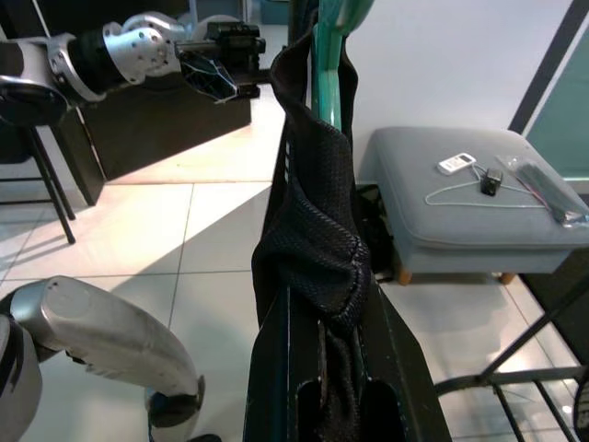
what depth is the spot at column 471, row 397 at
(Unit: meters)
Looks like 0.900m.

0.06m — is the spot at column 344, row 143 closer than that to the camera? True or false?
false

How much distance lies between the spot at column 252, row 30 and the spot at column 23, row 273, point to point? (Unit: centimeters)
It's about 115.1cm.

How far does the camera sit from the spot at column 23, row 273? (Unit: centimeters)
111.7cm from the camera.

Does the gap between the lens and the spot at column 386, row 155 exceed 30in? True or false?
true

